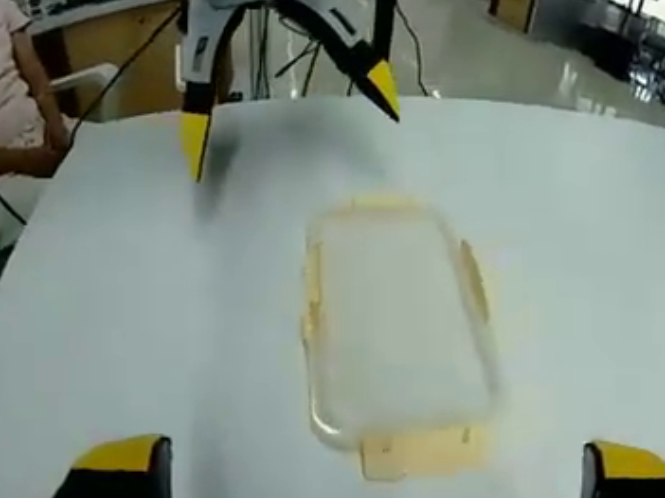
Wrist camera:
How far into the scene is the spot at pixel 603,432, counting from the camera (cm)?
18.0 cm from the camera.
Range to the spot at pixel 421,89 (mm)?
That's 2346 mm.
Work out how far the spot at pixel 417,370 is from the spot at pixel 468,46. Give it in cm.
They're about 372.6 cm apart.
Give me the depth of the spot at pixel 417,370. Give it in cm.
It's about 21.5 cm away.
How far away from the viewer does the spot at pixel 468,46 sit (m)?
I'd estimate 3.174 m.
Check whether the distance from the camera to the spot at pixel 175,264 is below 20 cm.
No.
